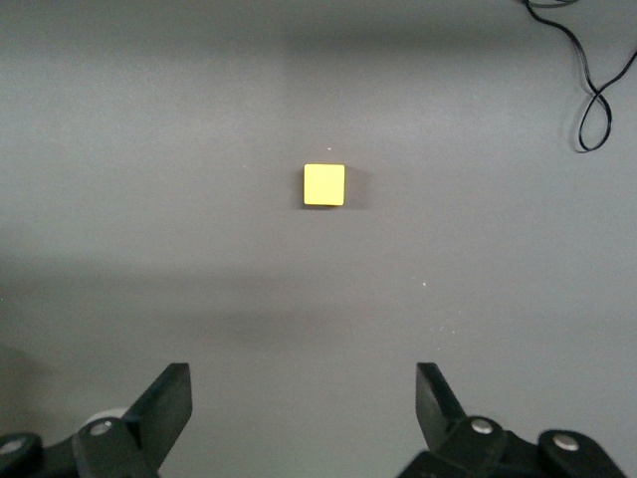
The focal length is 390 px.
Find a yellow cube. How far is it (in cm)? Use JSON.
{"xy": [323, 179], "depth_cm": 48.6}
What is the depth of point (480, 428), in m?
0.103
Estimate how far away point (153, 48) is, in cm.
51.1
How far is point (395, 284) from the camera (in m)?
0.555
